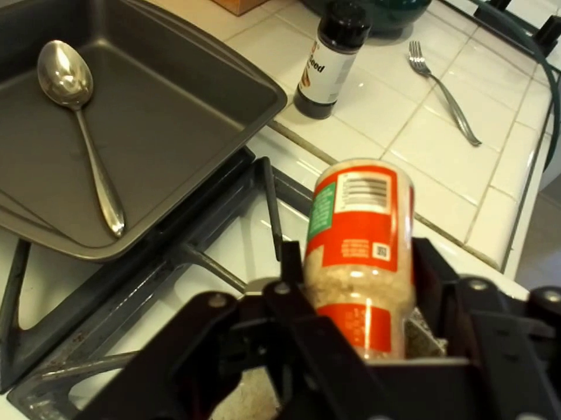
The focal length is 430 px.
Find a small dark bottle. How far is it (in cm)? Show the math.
Location: (329, 65)
Opposite edges: (310, 51), (351, 66)
Apparent span = sqrt((351 - 310)^2 + (66 - 51)^2) = 44 px
True span ≈ 4.1 cm
Distance from the camera = focal length * true span / apparent span = 430 * 4.1 / 44 = 40.1 cm
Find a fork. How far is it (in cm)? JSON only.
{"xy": [452, 105], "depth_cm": 53.3}
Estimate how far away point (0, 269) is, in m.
0.317
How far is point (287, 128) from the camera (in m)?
0.438
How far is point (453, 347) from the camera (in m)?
0.126
